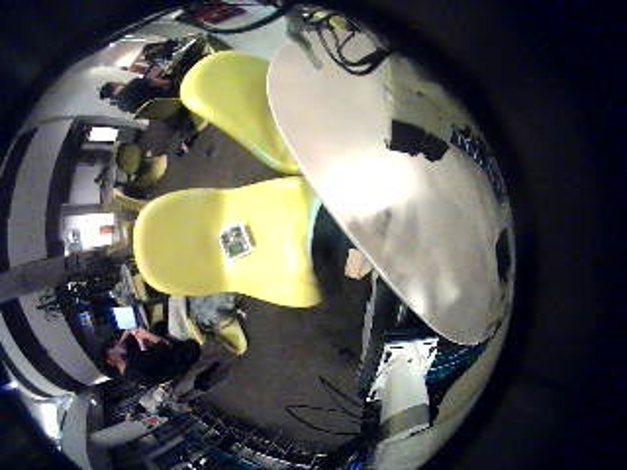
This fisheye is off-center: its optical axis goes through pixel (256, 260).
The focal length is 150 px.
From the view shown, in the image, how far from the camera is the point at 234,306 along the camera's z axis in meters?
1.214

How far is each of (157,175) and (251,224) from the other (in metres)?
2.258

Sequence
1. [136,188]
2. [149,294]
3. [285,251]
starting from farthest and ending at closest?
[136,188]
[149,294]
[285,251]

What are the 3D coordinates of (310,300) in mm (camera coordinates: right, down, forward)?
(214, 156, 538)

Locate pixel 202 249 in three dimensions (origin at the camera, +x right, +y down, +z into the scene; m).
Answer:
(-0.240, -0.050, 0.648)

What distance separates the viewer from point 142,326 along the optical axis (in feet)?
3.175

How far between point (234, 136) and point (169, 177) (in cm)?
208.3

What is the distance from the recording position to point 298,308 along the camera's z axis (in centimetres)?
102.4

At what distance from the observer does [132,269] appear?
220.6 centimetres

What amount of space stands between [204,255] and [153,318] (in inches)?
83.04

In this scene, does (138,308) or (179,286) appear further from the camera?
(138,308)

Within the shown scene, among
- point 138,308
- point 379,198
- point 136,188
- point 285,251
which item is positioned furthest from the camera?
point 136,188

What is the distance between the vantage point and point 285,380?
1.169 m

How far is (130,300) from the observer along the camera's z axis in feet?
3.130

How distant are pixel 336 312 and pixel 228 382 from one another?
1.796 metres

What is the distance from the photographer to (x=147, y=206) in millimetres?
441

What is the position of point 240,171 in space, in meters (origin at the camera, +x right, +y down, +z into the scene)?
(-0.131, -0.770, 1.140)

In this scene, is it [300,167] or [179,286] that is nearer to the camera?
[300,167]

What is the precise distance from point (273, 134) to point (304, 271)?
491mm

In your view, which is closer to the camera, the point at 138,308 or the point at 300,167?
the point at 300,167

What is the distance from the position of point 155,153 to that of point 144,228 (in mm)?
2773

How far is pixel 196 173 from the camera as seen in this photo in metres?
1.437

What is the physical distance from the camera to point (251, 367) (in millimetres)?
1370
